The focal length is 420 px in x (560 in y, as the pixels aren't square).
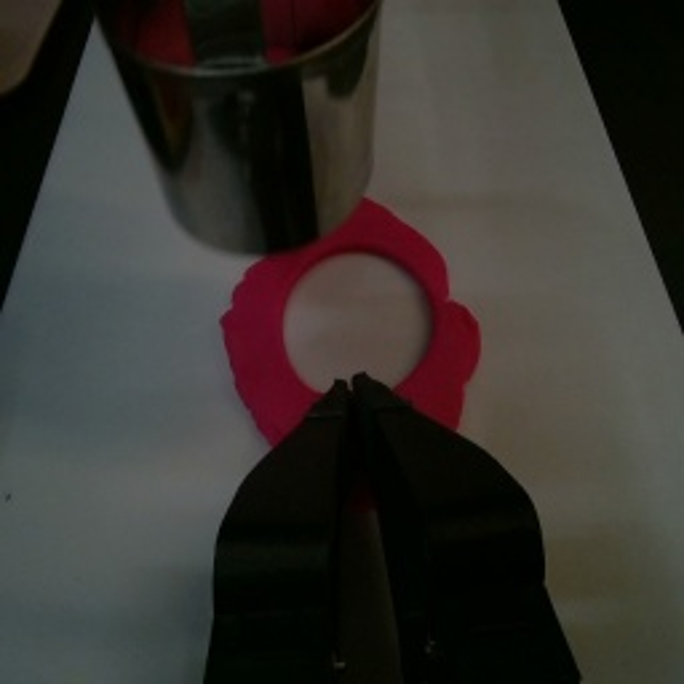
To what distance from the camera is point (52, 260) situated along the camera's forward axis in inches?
6.38

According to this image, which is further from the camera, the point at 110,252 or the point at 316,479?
the point at 110,252

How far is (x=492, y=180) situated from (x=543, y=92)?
0.05 metres

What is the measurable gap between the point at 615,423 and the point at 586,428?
11 millimetres

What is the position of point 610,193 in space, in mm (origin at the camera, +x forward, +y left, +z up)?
(186, -120, 52)

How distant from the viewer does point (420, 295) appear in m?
0.16

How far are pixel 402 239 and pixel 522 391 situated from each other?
63 millimetres

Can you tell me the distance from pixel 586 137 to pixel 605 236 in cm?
4.4

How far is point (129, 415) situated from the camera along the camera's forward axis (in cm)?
14.2

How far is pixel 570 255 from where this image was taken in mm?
175

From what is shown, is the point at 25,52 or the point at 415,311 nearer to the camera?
the point at 415,311

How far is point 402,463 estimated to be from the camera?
0.09 meters

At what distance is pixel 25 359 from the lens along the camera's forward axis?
147 mm

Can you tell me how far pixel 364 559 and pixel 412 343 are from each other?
0.198ft

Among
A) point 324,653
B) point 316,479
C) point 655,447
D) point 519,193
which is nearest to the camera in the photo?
point 324,653

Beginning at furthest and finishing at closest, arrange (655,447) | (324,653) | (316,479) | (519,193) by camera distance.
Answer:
(519,193), (655,447), (316,479), (324,653)

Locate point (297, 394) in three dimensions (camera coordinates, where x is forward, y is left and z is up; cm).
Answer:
(14.1, 1.6, -1.2)

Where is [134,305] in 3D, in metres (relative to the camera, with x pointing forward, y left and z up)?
(0.156, 0.079, 0.012)

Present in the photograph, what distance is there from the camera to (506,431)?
5.78 inches

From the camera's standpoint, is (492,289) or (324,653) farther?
(492,289)

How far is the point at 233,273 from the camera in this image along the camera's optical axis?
164mm

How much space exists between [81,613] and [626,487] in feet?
0.58

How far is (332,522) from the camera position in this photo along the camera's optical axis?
75 mm
